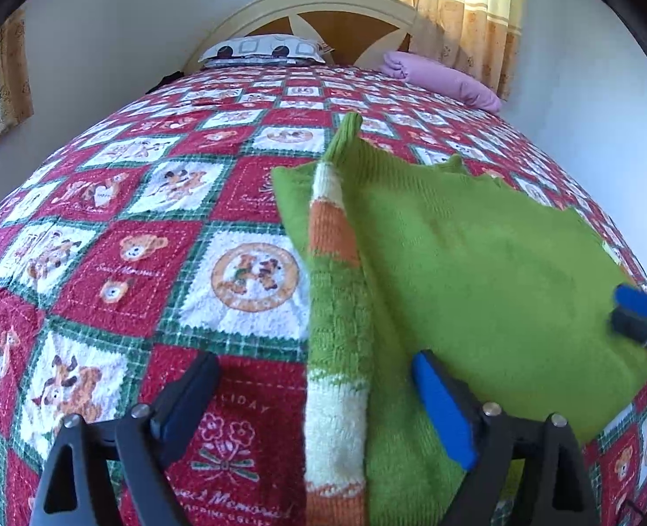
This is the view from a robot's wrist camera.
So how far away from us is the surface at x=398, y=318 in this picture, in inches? The depth is 4.9 inches.
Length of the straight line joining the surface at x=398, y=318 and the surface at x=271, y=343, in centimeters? Looks like 6.2 centimeters.
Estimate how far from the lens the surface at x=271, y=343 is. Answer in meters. It's about 0.121 meters away.
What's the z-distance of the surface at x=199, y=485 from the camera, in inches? It's 2.7 inches away.
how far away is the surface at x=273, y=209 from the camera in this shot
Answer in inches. I'd say 7.5 inches.
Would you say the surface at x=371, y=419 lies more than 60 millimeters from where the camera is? yes
